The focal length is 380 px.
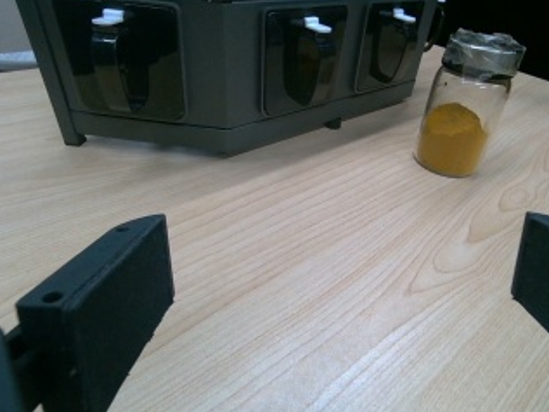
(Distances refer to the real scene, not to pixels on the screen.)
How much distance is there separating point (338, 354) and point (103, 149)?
26.1 centimetres

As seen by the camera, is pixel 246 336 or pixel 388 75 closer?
pixel 246 336

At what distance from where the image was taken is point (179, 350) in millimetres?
180

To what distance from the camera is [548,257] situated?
0.08 m

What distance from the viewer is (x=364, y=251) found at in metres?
0.24

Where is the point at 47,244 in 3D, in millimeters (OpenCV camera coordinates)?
(-136, 24, 236)

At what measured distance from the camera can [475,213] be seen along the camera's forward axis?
0.27 meters

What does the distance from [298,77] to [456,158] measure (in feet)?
0.48

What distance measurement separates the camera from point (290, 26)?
0.28m

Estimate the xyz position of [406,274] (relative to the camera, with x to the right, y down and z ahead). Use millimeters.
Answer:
(80, 41, 222)

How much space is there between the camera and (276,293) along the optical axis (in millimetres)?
209

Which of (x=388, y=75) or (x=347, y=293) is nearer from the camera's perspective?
(x=347, y=293)

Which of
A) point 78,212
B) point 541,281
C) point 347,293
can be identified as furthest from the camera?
point 78,212

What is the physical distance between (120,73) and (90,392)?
9.55 inches

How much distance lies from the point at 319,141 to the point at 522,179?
0.605 feet

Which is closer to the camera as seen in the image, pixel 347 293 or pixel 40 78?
pixel 347 293

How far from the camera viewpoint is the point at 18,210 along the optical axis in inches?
10.31

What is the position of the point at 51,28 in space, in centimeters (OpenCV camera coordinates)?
(-15.4, -12.3, 27.0)

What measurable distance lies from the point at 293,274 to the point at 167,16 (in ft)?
0.62

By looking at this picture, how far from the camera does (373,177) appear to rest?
310 mm

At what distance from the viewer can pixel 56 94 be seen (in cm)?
30.5

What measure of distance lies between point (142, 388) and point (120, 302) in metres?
0.11

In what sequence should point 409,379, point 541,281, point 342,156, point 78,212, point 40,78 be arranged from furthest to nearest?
point 40,78
point 342,156
point 78,212
point 409,379
point 541,281
